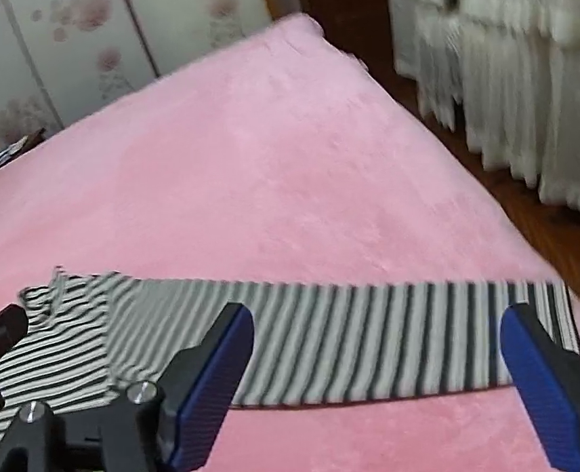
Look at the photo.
Q: How far apart, point to point, are the surface at <389, 298> and the surface at <522, 416>?
(a) 0.516 meters
(b) 0.351 meters
(c) 0.239 meters
(d) 0.163 meters
A: d
Q: I want to know how far the surface at <345, 127> is from the camera.
(a) 0.621 meters
(b) 4.141 meters
(c) 2.200 meters
(d) 1.169 meters
A: a
Q: In this picture, how far from the camera is the surface at <389, 298>?
(a) 0.369 meters
(b) 0.765 meters
(c) 1.587 meters
(d) 0.178 meters
A: a
